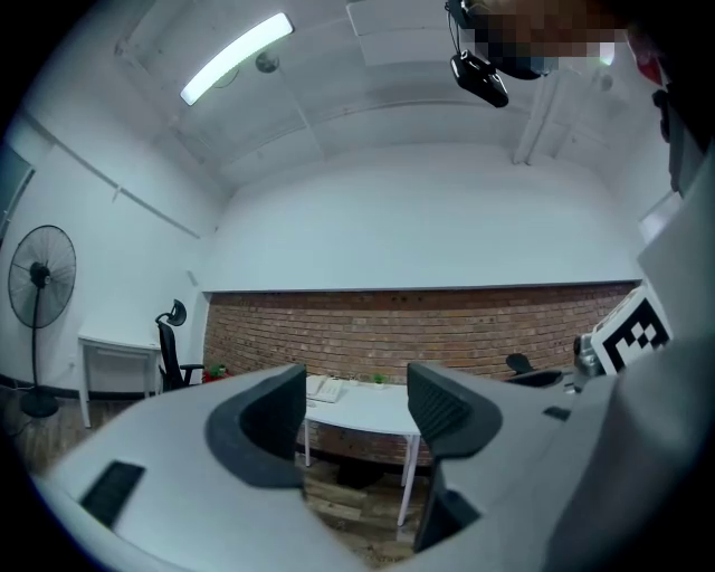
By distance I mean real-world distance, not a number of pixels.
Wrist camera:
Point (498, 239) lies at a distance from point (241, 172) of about 3.10 m.
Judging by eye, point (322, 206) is 1.50 m from the camera.
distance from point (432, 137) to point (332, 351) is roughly 2.31 m
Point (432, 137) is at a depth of 1.38 m.
